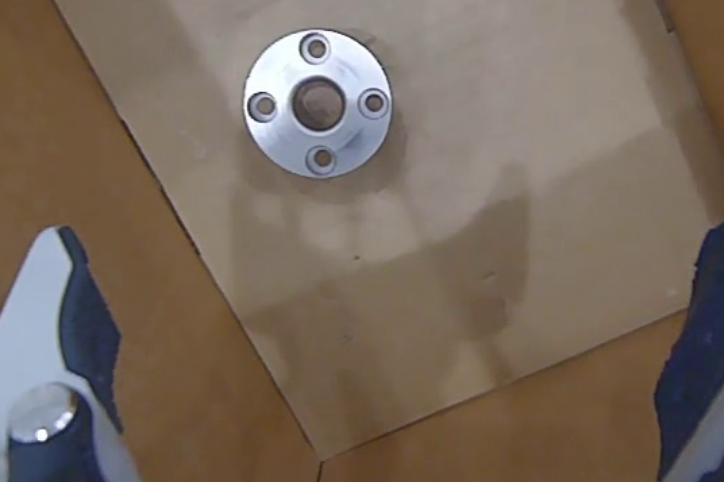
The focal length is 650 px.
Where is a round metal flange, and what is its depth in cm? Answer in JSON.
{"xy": [316, 97], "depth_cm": 24.8}
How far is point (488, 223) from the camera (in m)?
0.276
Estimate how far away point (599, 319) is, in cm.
28.4
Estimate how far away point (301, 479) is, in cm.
27.5
